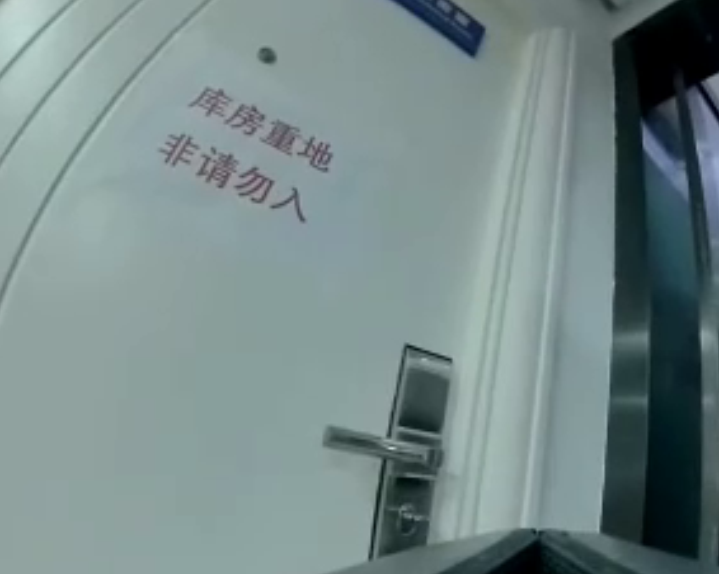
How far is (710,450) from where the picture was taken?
0.363 metres

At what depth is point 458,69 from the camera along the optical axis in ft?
2.245

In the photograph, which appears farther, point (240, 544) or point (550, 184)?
point (550, 184)

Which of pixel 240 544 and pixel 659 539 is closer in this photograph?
pixel 240 544

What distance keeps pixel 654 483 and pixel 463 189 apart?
0.577 m

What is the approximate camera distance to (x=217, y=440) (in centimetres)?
37.9

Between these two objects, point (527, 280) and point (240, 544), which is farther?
point (527, 280)

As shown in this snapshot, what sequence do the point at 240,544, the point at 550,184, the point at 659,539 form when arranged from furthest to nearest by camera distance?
1. the point at 550,184
2. the point at 659,539
3. the point at 240,544

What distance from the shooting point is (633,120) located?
82.1 centimetres

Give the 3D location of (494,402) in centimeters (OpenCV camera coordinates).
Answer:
(16.5, 14.8, 45.5)

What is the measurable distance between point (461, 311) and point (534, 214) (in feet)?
0.704

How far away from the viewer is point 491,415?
0.448 meters

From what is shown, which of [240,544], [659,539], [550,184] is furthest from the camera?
[550,184]

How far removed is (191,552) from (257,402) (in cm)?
16.0

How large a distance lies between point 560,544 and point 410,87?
67.4 centimetres

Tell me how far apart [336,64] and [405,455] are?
54.9 cm

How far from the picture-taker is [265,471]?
0.383 m

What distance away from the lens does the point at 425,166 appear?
582 mm

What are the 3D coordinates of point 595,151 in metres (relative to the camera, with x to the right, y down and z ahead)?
(0.516, -0.343, 0.766)

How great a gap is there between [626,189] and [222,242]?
0.821 meters

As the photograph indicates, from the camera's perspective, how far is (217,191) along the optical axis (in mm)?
457

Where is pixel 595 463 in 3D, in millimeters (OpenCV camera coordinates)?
(365, 289, 492)

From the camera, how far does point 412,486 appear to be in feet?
1.352
